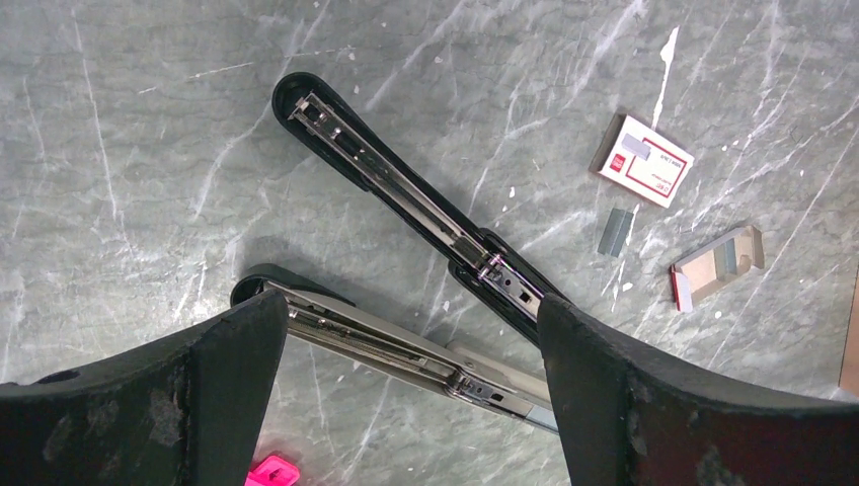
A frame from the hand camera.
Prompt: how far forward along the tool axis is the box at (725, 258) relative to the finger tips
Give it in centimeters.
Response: 13.0 cm

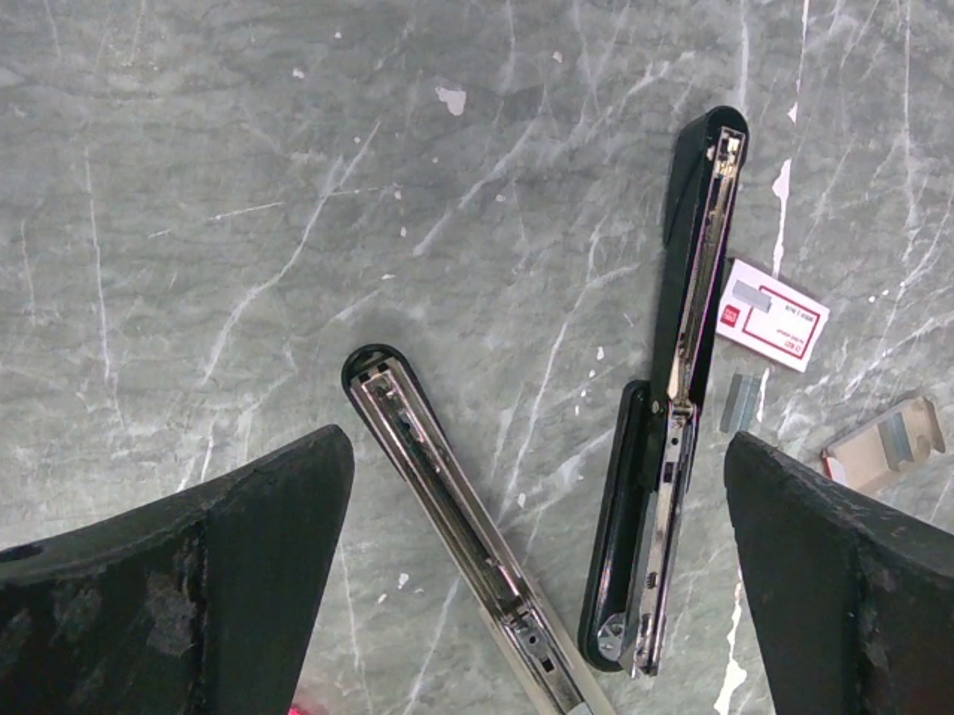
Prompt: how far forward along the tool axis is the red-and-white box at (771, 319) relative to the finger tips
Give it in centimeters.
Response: 15.3 cm

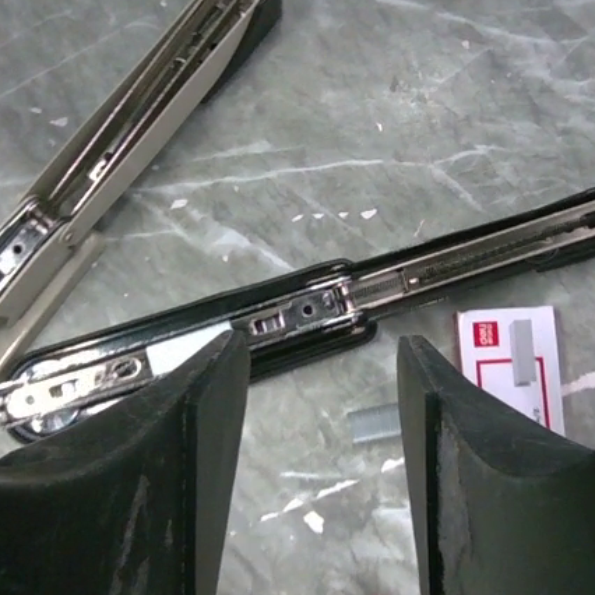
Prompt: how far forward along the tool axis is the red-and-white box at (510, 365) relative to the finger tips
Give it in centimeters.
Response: 4.5 cm

